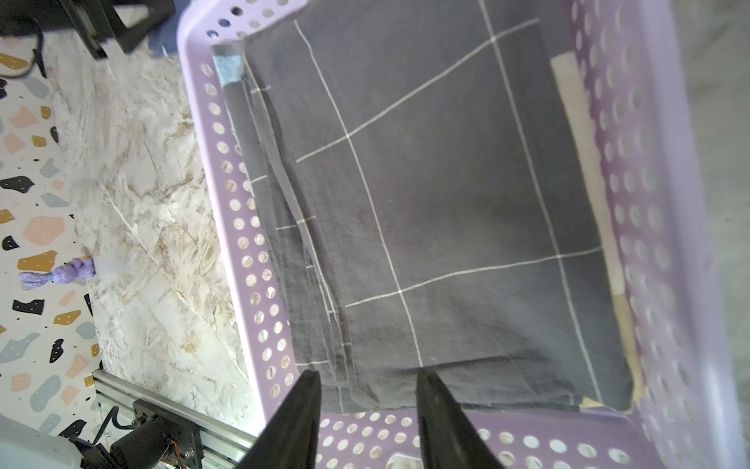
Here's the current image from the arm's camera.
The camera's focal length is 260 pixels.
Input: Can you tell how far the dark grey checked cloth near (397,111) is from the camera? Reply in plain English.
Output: Around 15.1 cm.
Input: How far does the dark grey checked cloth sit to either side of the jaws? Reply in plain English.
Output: Roughly 1.4 cm to the right.
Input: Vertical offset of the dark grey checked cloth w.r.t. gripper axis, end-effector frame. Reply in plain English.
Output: Just 7.9 cm up.
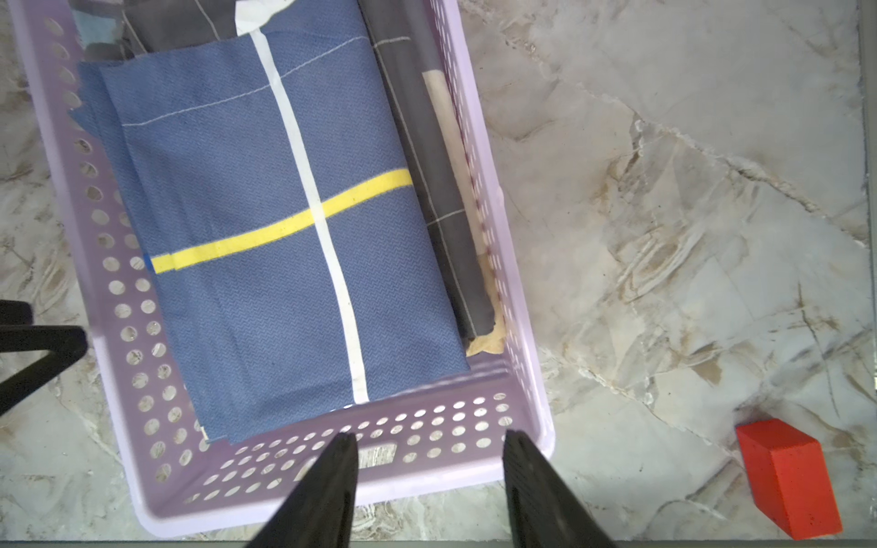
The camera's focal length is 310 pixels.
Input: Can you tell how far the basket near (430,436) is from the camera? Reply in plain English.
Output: Around 17.9 cm.
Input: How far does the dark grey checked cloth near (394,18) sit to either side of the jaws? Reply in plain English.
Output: Roughly 2.2 cm to the left.
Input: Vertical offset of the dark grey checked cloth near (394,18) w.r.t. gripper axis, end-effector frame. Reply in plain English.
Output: Just 12.9 cm up.
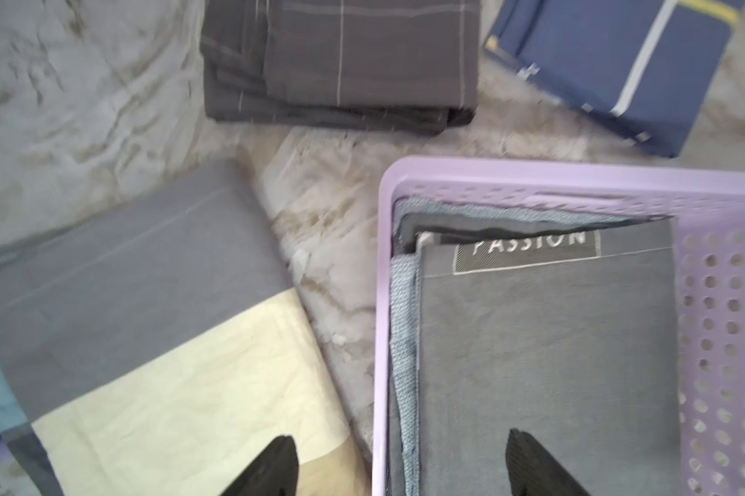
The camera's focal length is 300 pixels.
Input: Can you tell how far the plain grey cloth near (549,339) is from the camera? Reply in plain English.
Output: Around 21.2 cm.
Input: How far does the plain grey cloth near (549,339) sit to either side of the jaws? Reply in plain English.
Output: Roughly 10.2 cm to the right.
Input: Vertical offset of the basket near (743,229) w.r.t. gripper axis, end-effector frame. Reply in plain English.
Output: Just 2.1 cm up.
